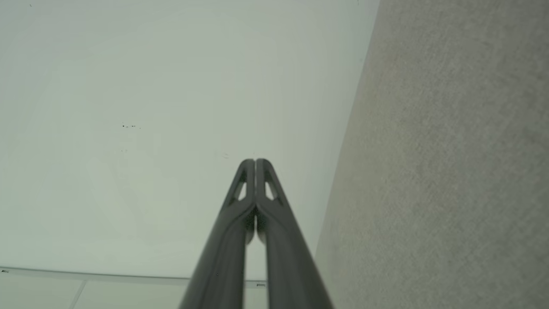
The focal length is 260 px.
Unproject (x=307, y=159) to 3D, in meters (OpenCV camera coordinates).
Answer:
(0.088, 0.013, 0.713)

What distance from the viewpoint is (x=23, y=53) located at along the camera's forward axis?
512 mm

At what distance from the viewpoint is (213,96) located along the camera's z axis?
1.956 feet

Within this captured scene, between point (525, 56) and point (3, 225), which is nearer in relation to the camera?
point (525, 56)

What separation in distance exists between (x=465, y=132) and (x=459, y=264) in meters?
0.09

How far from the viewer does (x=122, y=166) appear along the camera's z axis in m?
0.69

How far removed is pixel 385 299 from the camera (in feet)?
0.90

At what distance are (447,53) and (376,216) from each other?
0.18m

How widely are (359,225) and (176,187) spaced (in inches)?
22.34

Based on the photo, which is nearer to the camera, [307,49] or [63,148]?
[307,49]

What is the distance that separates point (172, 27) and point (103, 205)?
598mm

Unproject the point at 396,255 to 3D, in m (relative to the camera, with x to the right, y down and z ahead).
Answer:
(0.115, 0.096, 0.253)

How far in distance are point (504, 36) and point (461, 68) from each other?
32mm

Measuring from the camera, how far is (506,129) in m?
0.15

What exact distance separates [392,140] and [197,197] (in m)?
0.63

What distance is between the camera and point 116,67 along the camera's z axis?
0.55 m

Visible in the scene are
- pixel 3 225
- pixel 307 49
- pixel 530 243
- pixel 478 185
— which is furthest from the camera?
pixel 3 225

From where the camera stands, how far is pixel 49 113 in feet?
1.96

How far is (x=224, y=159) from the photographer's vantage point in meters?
0.70

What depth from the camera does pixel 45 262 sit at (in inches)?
35.14

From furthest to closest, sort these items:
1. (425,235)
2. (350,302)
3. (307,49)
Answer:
(307,49), (350,302), (425,235)

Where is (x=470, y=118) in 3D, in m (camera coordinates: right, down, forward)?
(0.124, -0.023, 0.170)
